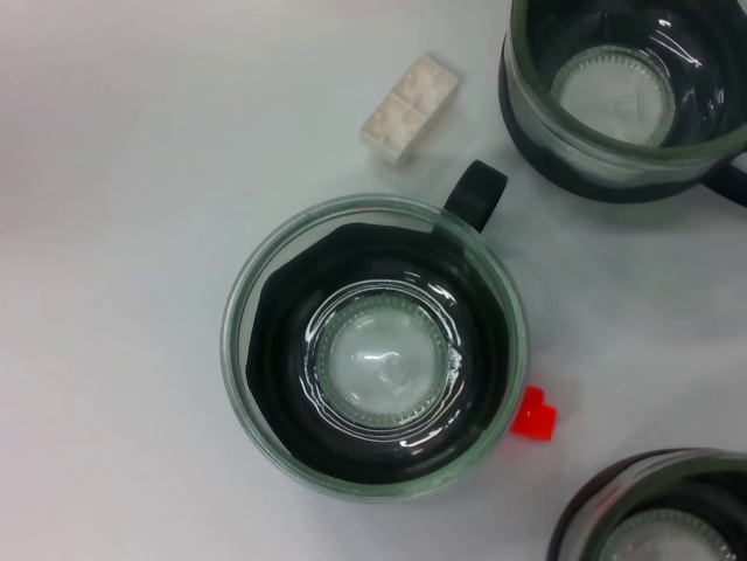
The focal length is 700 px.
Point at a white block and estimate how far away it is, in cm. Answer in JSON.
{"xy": [407, 109], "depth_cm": 22.9}
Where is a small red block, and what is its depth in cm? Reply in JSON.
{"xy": [535, 415], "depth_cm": 20.6}
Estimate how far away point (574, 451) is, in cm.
21.2
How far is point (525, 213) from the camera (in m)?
0.23
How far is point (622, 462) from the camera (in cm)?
20.9
